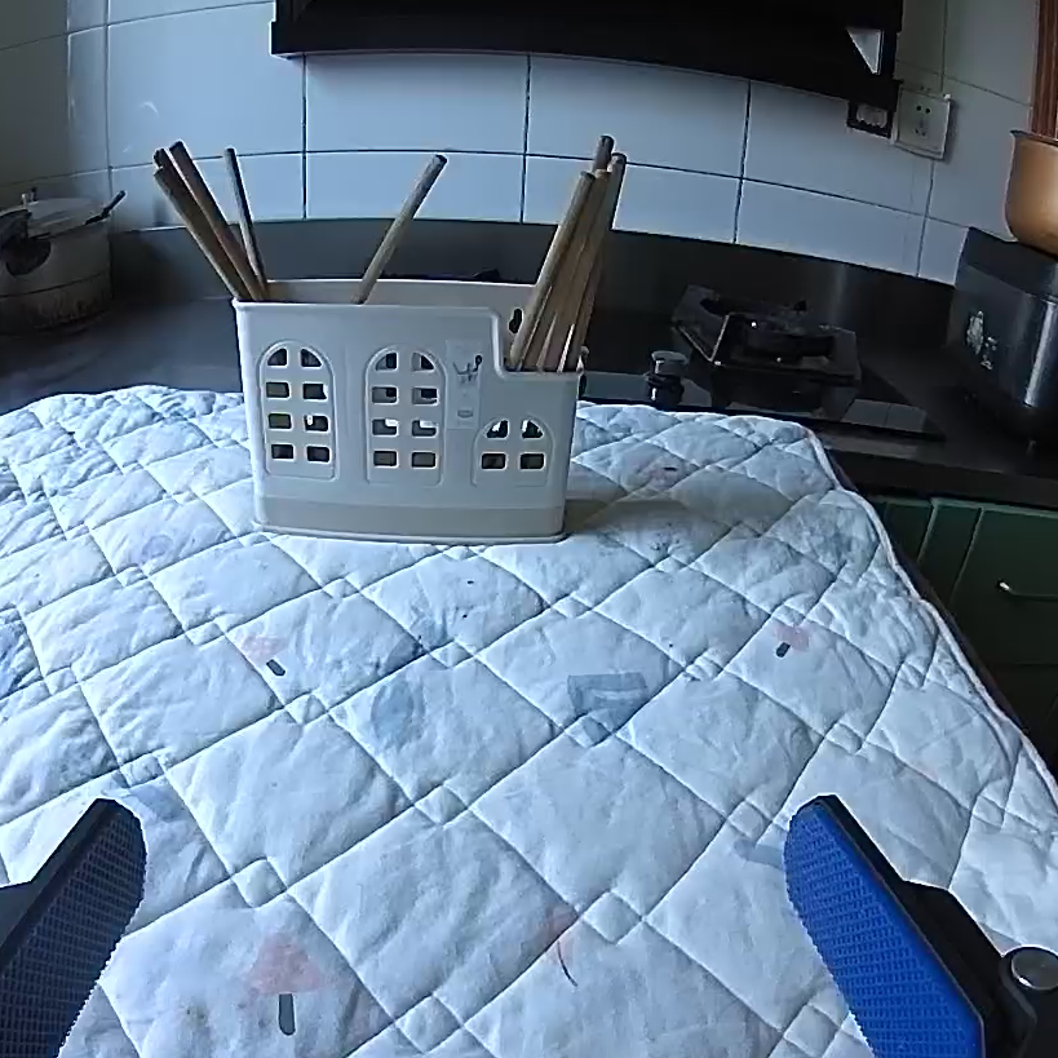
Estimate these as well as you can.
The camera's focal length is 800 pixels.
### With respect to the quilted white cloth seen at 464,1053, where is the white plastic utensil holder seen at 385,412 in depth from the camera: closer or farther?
Farther

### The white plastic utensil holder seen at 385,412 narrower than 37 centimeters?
Yes

